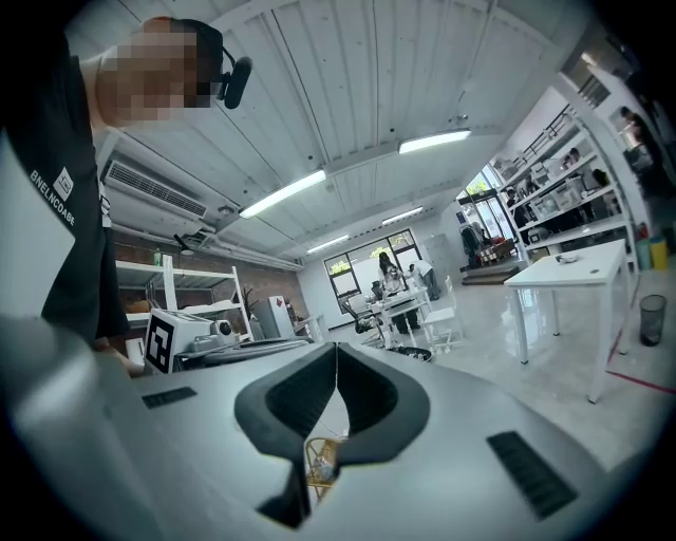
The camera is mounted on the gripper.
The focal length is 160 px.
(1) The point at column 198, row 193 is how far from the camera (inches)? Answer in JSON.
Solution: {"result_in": 60.3}
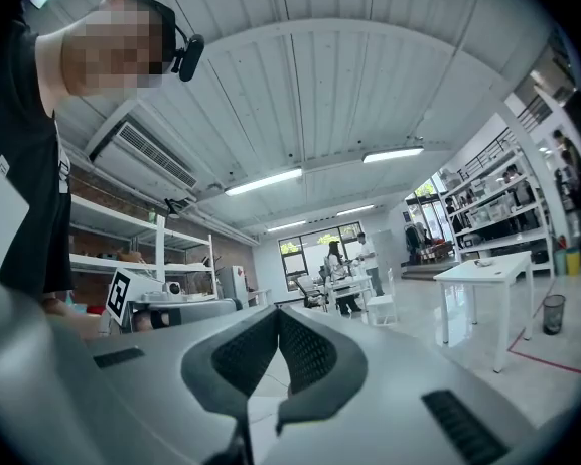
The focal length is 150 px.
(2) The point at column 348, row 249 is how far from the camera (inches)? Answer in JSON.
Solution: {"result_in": 195.3}
